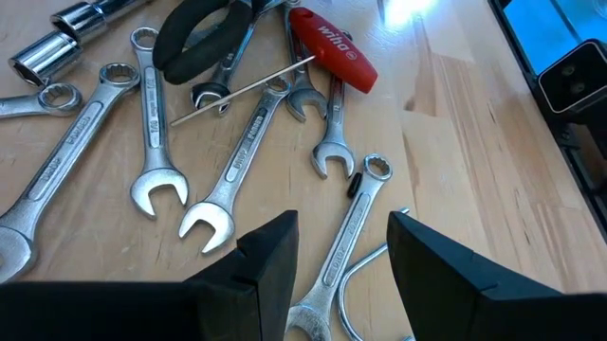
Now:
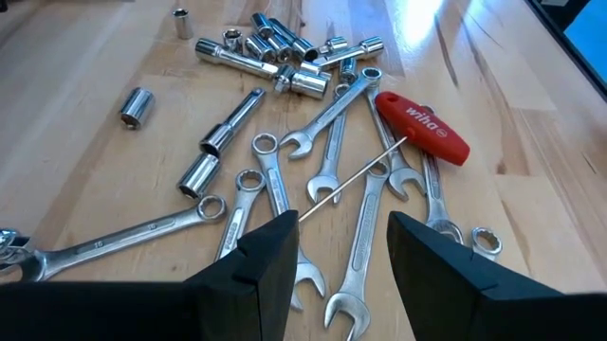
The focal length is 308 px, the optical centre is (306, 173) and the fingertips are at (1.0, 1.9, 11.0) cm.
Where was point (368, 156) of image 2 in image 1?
[270, 72]
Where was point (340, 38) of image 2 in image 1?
out of view
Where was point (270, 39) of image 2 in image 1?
out of view
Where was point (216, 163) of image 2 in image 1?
[73, 46]
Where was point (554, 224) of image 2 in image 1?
[447, 162]
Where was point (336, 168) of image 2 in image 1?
[230, 77]
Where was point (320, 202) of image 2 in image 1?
[202, 107]
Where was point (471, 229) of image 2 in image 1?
[365, 155]
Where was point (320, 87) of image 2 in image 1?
out of view
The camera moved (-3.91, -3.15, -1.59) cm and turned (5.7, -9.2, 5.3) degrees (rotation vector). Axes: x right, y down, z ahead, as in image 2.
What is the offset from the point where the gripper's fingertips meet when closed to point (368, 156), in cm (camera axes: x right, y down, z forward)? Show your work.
In image 1: (270, 72)
Lens distortion: small
With the camera's turn undone = (270, 72) rotated by (-5.7, 9.2, -5.3) degrees = (312, 107)
Disparity in x = 312 - 368 = -56 px
Pixels from centre = 312 - 306 = 6 px
Depth = (focal length × move right - pixels from centre × move ahead) / disparity = (308 × (-3.91) - 6 × (-1.59)) / (-56) = (-1204.28 - (-9.54)) / (-56) = -1194.74 / (-56) = 21.3 cm
Right of the camera = (x - centre x) × depth / focal length = (368 - 306) × 21.3 / 308 = 4.3 cm
Down from the camera = (y - centre y) × depth / focal length = (156 - 173) × 21.3 / 308 = -1.2 cm
Offset = (right, down, depth) - fingertips = (4.3, -1.2, 21.3) - (1.0, 1.9, 11.0) = (3.3, -3.1, 10.3) cm
If I closed now, would that point be between the fingertips? no
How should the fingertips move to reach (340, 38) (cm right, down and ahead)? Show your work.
In image 1: out of view, so can't triangulate
Depth by eye ≈ 27.7 cm
Right of the camera ≈ 3.0 cm
Down from the camera ≈ -12.3 cm
Offset = (right, down, depth) - fingertips = (3.0, -12.3, 27.7) - (1.0, 1.9, 11.0) = (2.0, -14.2, 16.7) cm
If I closed now, would that point be between the fingertips? no
